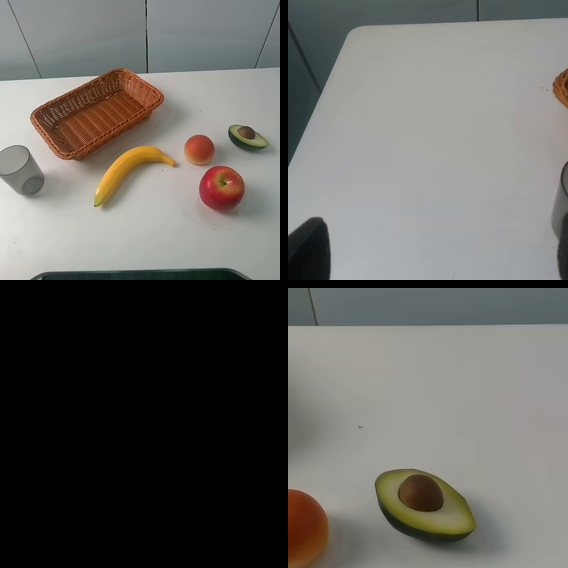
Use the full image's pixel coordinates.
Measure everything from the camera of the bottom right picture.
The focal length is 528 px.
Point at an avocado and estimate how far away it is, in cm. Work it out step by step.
Position in the image: (424, 504)
Edges: (375, 491), (474, 520)
Span in pixels = √((474 - 375)² + (520 - 491)²) = 103 px
Physical span ≈ 8.4 cm
Distance from the camera = focal length · physical span / span in pixels = 528 · 8.4 / 103 = 43.1 cm
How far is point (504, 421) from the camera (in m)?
0.553
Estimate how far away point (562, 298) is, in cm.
72.2
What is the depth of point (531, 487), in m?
0.494
